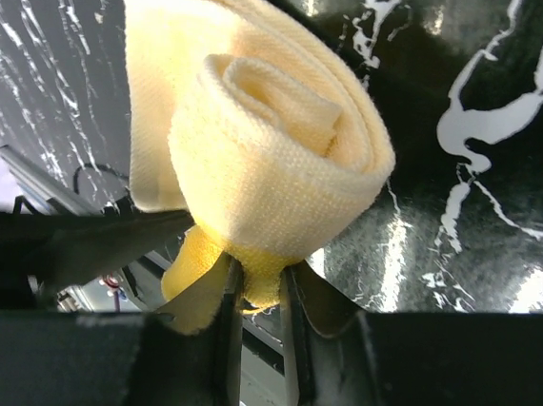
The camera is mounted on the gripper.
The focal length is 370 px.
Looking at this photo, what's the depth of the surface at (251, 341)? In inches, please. 12 in.
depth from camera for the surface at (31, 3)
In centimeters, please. 24 cm.
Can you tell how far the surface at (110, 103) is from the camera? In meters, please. 0.24 m.
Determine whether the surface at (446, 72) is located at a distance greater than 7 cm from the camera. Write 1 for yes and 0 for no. 1
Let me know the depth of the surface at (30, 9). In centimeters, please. 24 cm.
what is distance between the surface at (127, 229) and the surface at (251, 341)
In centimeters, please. 16 cm.
